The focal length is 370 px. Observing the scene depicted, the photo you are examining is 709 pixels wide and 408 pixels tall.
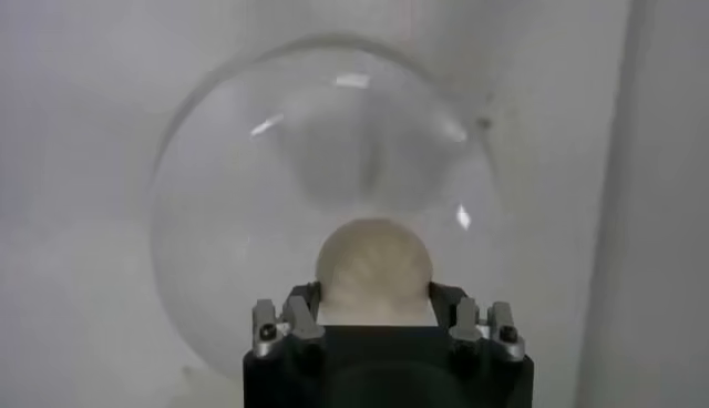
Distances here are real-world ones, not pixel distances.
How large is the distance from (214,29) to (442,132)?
20.0 centimetres

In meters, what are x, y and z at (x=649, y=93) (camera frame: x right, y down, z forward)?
(0.273, -0.107, 0.342)

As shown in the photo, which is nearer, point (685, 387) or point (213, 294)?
point (213, 294)

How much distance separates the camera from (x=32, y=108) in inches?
10.74

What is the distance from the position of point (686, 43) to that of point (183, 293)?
49.8cm

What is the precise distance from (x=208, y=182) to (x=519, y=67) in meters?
0.281

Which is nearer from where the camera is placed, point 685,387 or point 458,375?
point 458,375

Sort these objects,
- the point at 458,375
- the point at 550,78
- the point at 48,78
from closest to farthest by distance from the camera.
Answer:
the point at 458,375 < the point at 48,78 < the point at 550,78

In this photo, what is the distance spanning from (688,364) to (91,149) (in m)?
0.554

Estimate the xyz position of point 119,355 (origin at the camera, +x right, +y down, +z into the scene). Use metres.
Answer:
(-0.198, 0.121, 0.301)

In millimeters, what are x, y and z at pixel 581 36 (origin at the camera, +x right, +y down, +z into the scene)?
(200, -154, 327)

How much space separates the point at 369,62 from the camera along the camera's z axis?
0.291m

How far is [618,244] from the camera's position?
0.356m

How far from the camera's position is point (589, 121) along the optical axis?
0.338 metres

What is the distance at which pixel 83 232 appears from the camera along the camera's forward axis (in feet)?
0.940

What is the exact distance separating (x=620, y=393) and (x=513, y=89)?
32.6cm

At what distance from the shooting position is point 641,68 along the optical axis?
338 millimetres

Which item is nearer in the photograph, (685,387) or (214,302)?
(214,302)

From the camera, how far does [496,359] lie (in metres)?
0.145

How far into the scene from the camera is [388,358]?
0.142 m

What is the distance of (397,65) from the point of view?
295 millimetres

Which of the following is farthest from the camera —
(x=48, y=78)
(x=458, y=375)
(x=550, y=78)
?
(x=550, y=78)

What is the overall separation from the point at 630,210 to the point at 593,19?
181mm
